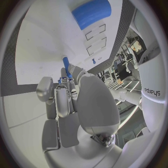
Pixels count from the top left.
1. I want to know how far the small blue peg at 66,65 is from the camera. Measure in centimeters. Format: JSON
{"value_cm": 12.6}
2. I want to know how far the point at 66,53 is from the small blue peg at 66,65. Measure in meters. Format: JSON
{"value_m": 0.030}
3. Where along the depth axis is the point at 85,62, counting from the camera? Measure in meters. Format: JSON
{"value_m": 0.229}
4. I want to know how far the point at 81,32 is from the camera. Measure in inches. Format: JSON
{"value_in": 3.4}
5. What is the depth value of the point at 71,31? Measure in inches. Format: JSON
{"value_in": 3.0}
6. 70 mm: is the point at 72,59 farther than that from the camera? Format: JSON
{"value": true}
